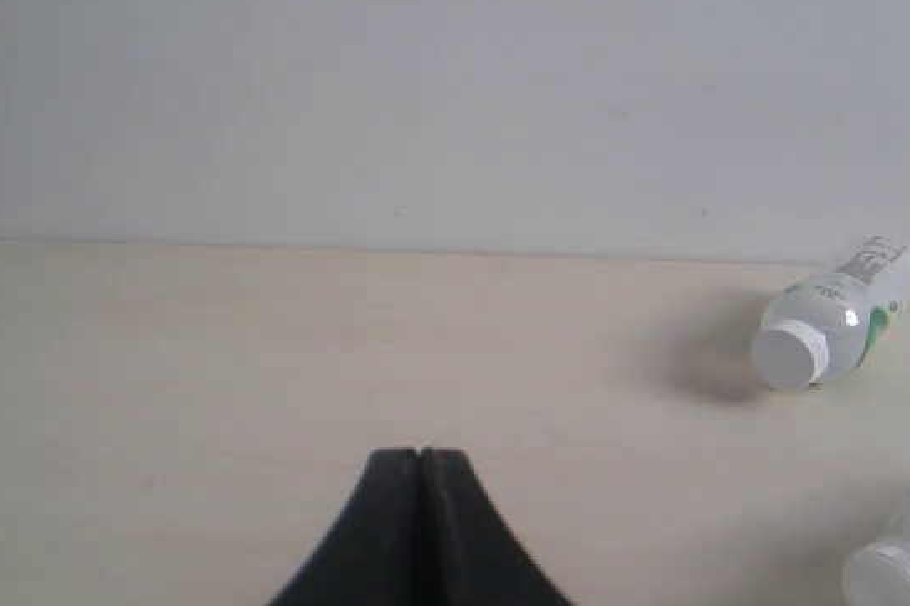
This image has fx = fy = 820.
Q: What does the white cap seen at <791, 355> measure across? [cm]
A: Approximately 4 centimeters.
